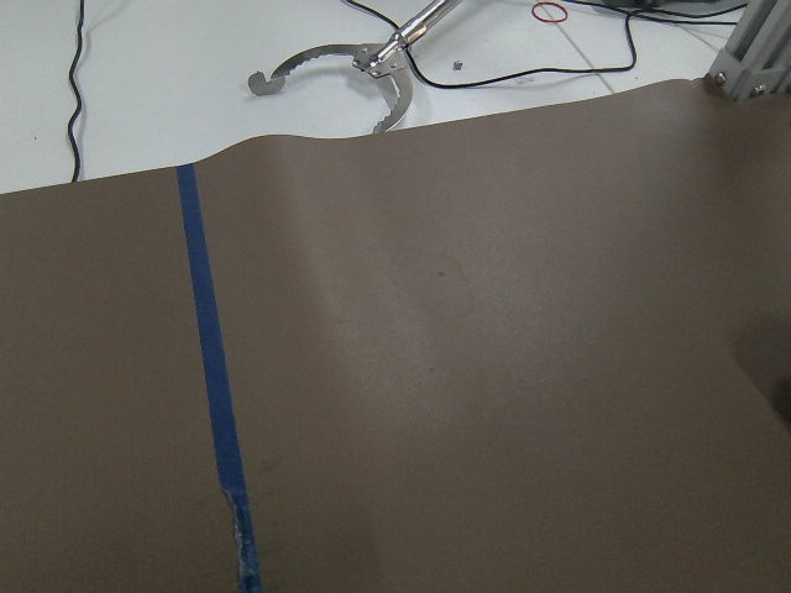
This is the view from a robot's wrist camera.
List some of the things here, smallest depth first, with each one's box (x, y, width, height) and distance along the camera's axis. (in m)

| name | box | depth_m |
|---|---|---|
| blue tape strip | [177, 164, 86, 429] | 0.239 |
| brown paper sheet | [0, 82, 791, 511] | 0.281 |
| small gray metal part | [248, 43, 165, 90] | 0.535 |

